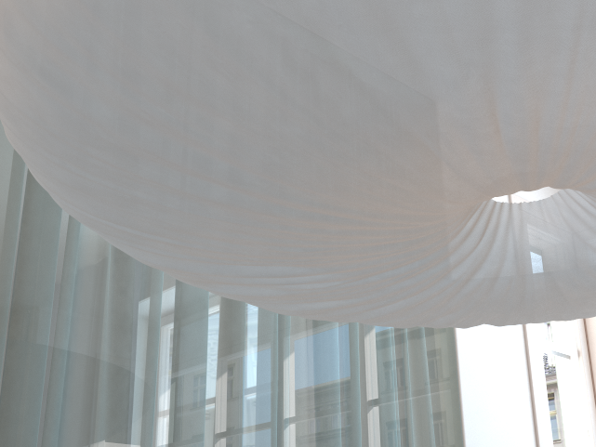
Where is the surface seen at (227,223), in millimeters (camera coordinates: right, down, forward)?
(-93, 0, 1091)

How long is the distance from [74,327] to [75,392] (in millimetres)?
152

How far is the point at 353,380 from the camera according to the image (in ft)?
8.18

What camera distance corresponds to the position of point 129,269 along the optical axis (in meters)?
2.07

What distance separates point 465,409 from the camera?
2.83 metres

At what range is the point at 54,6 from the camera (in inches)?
32.6

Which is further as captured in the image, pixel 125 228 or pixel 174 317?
pixel 174 317

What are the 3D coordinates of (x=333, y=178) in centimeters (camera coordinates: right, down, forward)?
(4, -5, 95)

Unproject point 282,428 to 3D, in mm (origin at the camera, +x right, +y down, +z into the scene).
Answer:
(-44, 567, 2241)

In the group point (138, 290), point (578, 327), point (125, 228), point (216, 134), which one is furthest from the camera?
point (578, 327)

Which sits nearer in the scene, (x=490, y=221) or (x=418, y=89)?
(x=418, y=89)

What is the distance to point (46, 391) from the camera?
1.82 m

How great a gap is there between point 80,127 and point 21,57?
99 millimetres

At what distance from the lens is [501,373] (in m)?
3.05

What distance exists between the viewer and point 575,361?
67.6ft

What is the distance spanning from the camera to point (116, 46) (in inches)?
32.6

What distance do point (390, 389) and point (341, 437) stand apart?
0.28 metres

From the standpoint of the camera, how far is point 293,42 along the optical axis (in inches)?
30.2

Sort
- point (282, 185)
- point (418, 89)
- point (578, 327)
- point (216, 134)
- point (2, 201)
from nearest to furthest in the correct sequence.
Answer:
point (418, 89) → point (216, 134) → point (282, 185) → point (2, 201) → point (578, 327)

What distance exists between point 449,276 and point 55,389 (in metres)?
1.00

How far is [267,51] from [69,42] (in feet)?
0.72

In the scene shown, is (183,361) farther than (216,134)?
Yes

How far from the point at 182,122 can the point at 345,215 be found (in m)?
0.25
